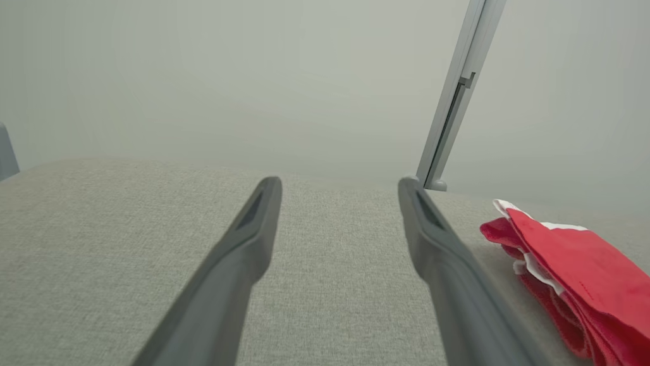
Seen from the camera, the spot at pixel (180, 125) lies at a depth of 70.7cm.
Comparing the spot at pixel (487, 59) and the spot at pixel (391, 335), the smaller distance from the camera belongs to the spot at pixel (391, 335).
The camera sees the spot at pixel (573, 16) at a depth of 55.5cm.
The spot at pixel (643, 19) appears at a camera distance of 54.6cm.
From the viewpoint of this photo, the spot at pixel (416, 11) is 56.9cm away.
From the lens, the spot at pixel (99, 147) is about 74.6cm away.
